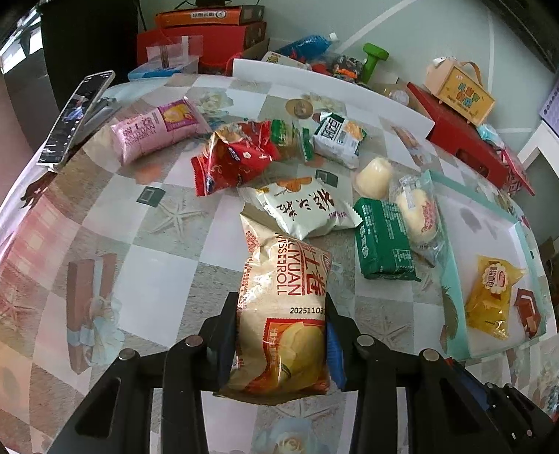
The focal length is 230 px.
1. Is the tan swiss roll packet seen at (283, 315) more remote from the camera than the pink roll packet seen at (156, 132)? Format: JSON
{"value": false}
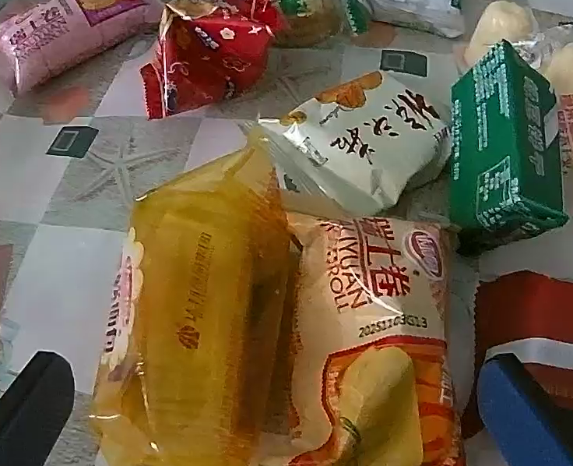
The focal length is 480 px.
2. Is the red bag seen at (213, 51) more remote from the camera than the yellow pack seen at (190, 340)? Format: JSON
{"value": true}
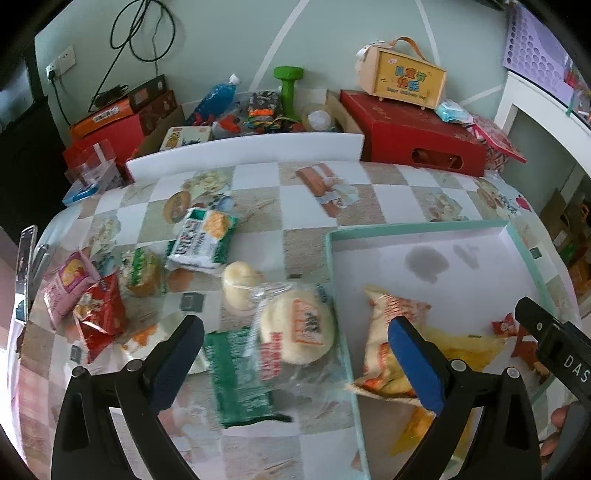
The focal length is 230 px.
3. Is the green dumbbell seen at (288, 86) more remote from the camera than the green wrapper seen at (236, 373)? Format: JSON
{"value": true}
